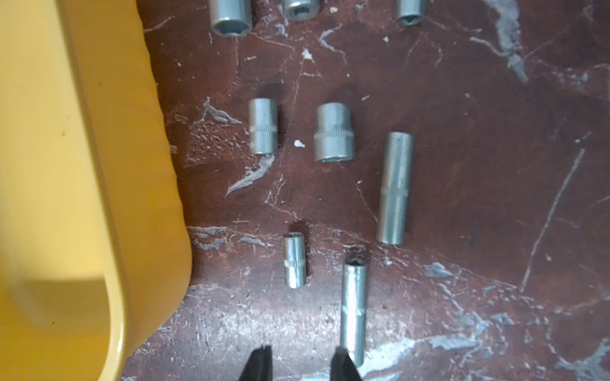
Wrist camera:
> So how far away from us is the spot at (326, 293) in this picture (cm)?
I'd estimate 16.1 centimeters.
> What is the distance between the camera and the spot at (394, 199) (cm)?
About 13.9 centimeters.
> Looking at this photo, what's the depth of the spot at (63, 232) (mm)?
I'd say 193 millimeters.
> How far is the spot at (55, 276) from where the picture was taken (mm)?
Roughly 198 millimeters.
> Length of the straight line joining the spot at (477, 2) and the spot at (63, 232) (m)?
I'd say 0.255 meters.
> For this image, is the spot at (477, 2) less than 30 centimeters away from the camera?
yes
